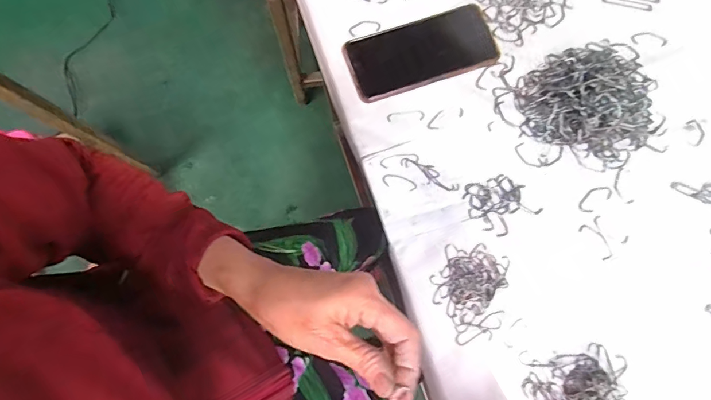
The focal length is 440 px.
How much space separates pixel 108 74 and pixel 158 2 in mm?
298

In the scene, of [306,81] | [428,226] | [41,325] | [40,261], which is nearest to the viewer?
[41,325]

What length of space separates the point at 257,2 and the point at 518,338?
1.386 meters

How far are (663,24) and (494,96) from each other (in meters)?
0.226

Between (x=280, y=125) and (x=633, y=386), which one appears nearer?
(x=633, y=386)

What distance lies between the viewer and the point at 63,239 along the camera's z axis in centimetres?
28.9

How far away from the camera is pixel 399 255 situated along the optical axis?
1.500ft

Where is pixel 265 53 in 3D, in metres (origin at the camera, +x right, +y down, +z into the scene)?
(-0.289, -0.476, 1.421)

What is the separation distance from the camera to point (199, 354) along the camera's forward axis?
1.264 feet

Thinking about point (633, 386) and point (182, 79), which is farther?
point (182, 79)

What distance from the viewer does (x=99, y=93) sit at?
146.4 centimetres

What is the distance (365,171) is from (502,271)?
0.179 metres

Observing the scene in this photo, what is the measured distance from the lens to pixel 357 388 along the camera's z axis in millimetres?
640

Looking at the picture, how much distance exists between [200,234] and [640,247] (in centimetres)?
43.3

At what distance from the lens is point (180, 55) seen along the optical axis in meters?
1.480

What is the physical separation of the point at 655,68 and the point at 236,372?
1.820 ft

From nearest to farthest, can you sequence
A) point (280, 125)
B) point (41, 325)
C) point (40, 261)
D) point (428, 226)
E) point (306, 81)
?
point (41, 325)
point (40, 261)
point (428, 226)
point (306, 81)
point (280, 125)

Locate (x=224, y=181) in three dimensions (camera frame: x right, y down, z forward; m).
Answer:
(-0.383, -0.054, 1.299)

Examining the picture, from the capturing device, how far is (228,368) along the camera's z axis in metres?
0.391

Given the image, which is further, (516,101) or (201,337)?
(516,101)

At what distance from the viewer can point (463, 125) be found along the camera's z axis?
48.5 cm

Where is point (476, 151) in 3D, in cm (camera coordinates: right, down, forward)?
(13.5, -5.3, 47.9)

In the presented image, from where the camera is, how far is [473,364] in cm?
43.0
